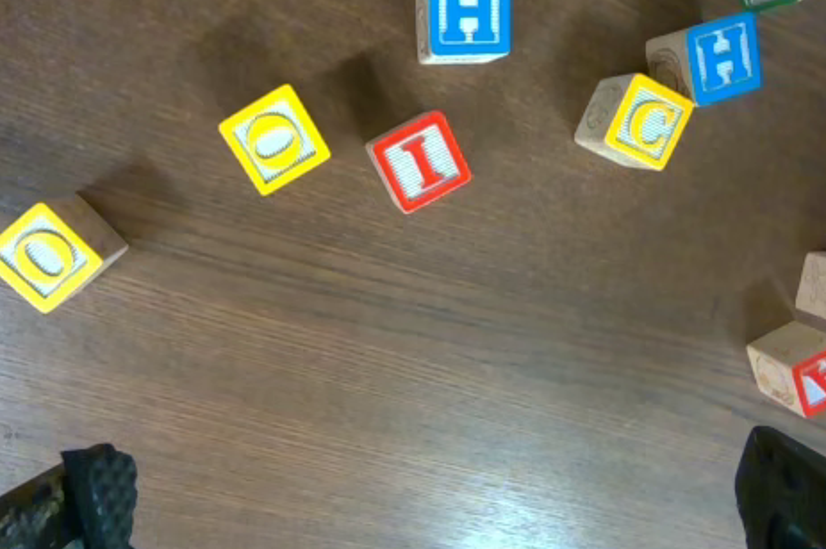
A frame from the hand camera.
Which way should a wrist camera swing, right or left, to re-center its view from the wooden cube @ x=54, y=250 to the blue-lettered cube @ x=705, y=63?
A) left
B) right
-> B)
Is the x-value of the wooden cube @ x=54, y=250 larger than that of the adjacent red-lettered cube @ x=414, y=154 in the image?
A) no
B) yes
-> A)
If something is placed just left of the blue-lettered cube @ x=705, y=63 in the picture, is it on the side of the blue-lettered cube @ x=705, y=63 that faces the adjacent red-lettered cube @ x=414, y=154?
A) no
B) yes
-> B)
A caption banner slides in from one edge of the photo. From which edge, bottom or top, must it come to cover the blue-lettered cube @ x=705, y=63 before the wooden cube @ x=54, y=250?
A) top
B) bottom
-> A)
